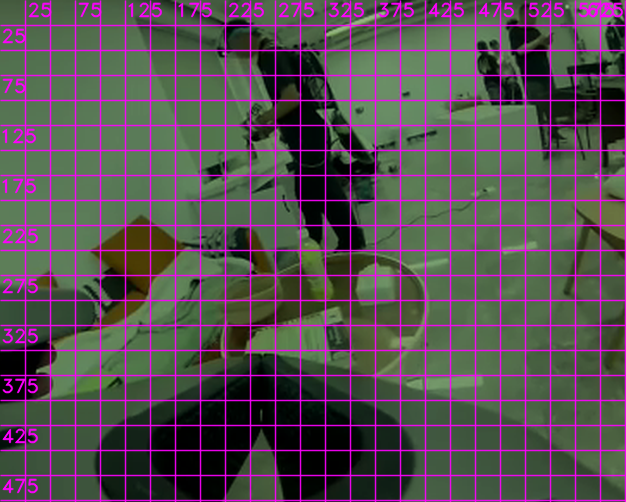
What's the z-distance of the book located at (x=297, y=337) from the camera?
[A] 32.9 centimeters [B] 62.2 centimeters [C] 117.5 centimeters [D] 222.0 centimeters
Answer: B
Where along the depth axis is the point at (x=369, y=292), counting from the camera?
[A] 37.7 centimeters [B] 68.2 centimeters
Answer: B
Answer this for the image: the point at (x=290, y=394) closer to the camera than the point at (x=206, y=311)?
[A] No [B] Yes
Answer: B
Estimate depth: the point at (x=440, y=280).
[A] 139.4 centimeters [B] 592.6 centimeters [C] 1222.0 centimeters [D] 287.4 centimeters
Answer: A
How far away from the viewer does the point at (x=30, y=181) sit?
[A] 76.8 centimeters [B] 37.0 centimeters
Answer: A
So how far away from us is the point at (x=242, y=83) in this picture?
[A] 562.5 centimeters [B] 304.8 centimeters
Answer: B
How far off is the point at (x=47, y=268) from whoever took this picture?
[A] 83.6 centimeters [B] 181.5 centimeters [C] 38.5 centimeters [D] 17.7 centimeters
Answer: A
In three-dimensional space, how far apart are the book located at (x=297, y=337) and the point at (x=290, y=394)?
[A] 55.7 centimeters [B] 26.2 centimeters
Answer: A
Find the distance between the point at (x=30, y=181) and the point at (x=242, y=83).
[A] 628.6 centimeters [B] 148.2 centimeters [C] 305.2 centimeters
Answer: C
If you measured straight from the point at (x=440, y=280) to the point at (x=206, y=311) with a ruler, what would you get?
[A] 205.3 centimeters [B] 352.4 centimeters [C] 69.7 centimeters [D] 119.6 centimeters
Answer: D
